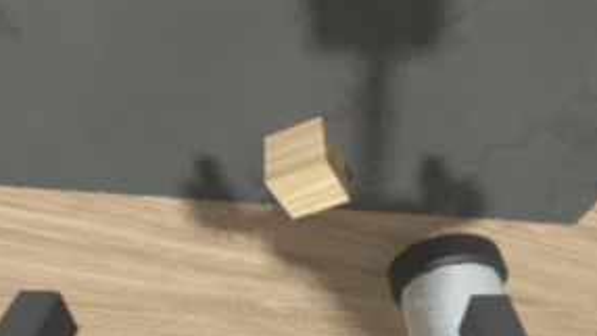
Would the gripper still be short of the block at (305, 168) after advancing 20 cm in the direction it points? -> no
